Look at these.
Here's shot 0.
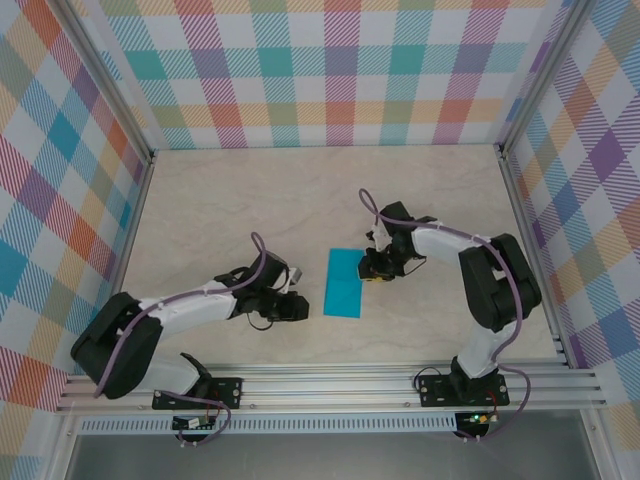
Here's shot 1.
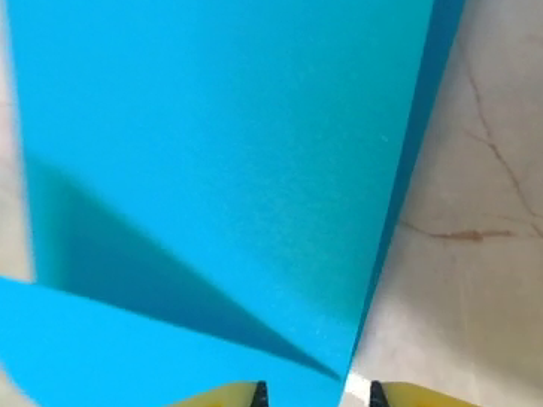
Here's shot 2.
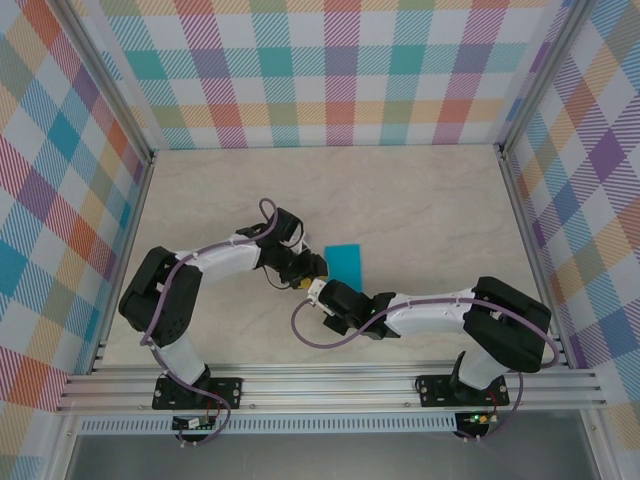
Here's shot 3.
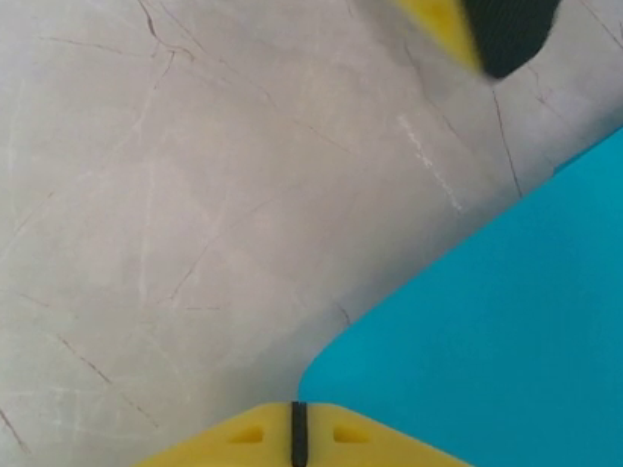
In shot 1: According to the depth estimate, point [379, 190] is 3.8in from the camera.
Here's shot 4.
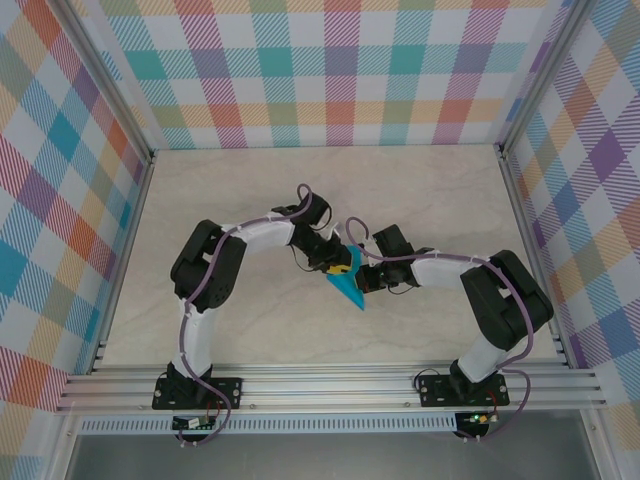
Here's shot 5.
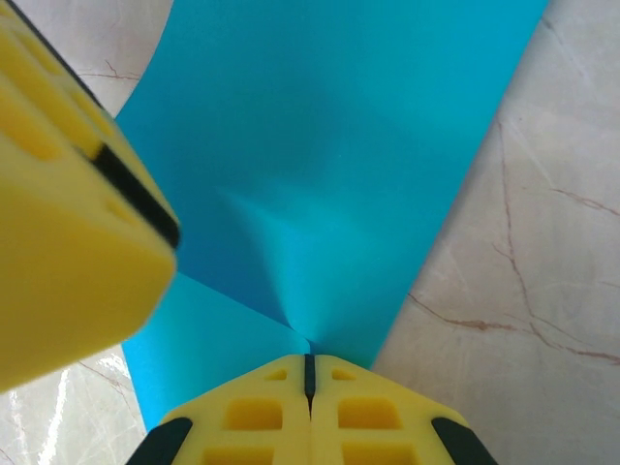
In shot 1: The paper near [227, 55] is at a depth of 4.0in.
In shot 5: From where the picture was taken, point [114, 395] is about 5.0in away.
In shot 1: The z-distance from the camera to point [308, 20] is 3.6in.
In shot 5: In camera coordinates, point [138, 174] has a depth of 2.8in.
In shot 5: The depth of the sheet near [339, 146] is 3.5in.
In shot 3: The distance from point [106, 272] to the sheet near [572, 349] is 3.8in.
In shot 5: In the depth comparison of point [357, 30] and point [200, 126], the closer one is point [357, 30].
